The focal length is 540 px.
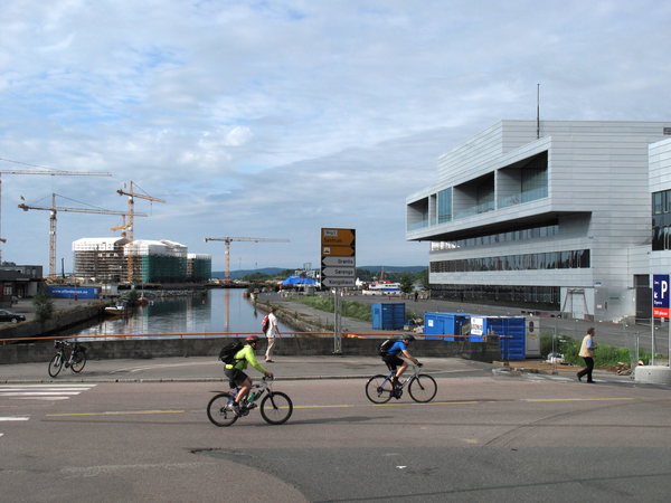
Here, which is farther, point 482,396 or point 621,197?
point 621,197

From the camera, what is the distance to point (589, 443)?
878cm

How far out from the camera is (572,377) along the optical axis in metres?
18.7

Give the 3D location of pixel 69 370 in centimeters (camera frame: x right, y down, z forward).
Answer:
(-901, 404, 1831)

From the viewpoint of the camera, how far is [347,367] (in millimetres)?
18906

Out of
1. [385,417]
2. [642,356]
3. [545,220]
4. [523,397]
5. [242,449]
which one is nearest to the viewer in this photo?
[242,449]

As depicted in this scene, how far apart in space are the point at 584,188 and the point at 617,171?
11.6 ft

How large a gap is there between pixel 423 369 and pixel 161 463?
12.2 m

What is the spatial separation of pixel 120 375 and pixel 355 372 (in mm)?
7496

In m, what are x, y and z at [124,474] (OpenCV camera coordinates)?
(-2.75, 2.91, 7.04)

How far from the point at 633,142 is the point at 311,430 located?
1932 inches

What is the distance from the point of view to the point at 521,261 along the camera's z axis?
56750mm

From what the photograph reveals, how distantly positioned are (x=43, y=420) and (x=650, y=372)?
16831 mm

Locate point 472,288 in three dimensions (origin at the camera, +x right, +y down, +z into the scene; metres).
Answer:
(17.38, 4.75, 68.44)

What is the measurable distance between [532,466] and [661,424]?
4559mm

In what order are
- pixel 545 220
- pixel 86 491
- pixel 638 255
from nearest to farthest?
pixel 86 491 → pixel 638 255 → pixel 545 220

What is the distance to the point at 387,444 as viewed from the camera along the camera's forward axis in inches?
339

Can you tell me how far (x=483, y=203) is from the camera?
2495 inches

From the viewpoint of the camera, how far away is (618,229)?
1823 inches

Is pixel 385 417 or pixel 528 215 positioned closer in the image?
pixel 385 417

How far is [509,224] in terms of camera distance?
5897cm

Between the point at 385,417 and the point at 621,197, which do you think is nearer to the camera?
the point at 385,417

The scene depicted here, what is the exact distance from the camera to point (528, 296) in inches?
2175
